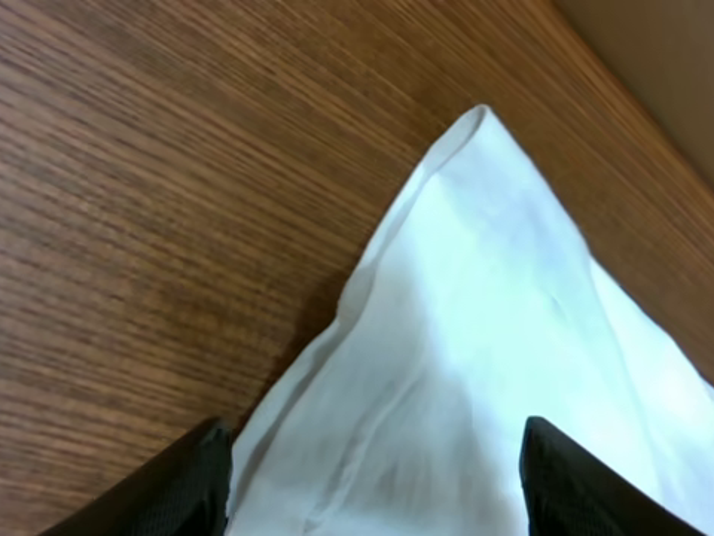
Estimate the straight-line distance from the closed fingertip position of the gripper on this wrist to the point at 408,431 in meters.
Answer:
0.052

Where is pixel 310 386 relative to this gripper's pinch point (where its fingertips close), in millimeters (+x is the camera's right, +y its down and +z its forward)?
(-16, -2, 34)

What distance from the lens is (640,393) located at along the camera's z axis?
0.630 feet

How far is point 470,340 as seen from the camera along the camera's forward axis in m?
0.153

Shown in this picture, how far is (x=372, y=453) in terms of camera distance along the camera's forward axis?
5.44 inches

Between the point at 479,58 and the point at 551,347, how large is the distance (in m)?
0.101

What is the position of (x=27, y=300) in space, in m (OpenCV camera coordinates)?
(-0.068, 0.007, 0.102)

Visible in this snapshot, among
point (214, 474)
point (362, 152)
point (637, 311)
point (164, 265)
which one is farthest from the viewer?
point (637, 311)

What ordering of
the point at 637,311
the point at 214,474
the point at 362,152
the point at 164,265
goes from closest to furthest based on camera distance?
the point at 214,474
the point at 164,265
the point at 362,152
the point at 637,311

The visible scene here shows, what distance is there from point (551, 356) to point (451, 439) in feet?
0.158

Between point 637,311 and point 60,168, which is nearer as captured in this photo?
point 60,168

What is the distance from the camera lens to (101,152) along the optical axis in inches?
4.27

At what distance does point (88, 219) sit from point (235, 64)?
0.051 meters

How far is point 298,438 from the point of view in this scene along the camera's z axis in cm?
12.8

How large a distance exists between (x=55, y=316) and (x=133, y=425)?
0.029 m

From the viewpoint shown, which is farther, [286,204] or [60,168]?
[286,204]

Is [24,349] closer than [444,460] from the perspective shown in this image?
Yes

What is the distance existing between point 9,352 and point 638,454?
0.704 ft

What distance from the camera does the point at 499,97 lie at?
16.1cm

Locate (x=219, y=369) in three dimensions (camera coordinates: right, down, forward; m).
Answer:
(-0.033, 0.025, 0.119)

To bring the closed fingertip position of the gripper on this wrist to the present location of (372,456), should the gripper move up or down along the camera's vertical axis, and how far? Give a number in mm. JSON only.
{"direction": "down", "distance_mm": 20}

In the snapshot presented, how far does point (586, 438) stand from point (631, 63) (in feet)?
0.479

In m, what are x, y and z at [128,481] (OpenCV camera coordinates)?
(-0.032, 0.030, 0.069)

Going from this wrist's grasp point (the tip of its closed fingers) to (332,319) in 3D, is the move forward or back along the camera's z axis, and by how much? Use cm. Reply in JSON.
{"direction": "forward", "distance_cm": 3.8}

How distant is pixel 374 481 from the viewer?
139 mm

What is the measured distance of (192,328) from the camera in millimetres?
117

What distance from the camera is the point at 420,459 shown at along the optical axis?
14.5 centimetres
